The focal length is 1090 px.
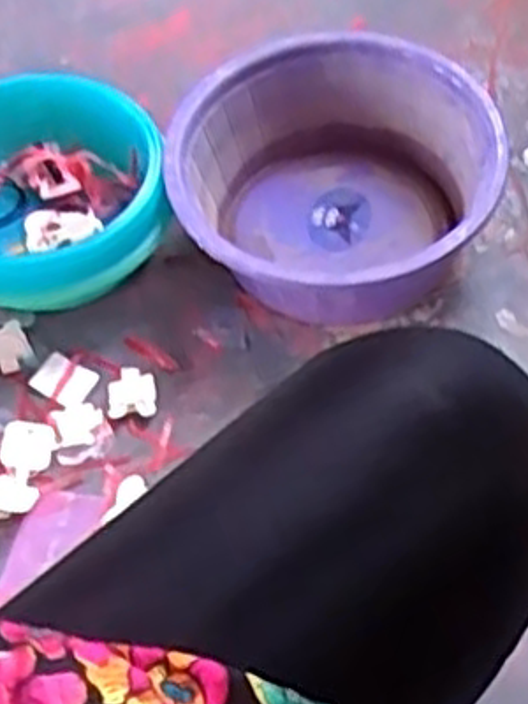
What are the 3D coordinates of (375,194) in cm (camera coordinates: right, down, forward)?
(10.9, -14.9, 106.6)

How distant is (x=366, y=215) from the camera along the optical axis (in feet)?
3.48

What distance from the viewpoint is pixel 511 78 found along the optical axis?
1.16 meters

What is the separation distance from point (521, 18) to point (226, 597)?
955 mm

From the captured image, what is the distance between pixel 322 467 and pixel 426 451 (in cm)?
4.1

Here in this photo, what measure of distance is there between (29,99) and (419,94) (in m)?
0.35

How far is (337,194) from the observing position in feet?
3.49

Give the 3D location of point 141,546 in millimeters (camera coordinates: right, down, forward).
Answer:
(-47, 76, 425)

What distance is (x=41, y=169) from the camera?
107.1cm

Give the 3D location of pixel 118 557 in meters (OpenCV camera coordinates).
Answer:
(-0.056, 0.080, 0.424)

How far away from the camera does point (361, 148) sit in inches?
42.50

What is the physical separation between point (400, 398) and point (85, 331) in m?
0.64

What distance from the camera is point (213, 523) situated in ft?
1.39

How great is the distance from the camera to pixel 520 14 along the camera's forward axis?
120.4 centimetres

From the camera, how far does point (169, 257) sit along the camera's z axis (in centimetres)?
103.1

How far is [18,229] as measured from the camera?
106.7cm

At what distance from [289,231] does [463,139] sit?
0.18 meters
